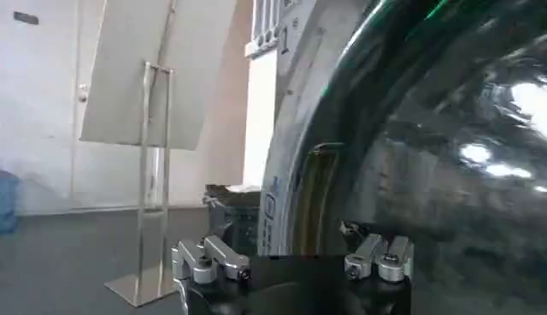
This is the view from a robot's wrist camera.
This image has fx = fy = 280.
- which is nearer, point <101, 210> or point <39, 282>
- Between point <101, 210> and point <39, 282>, the one more in the foreground is point <39, 282>.
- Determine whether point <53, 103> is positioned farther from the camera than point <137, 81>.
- yes
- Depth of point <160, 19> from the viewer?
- The depth of point <160, 19> is 1.19 m.
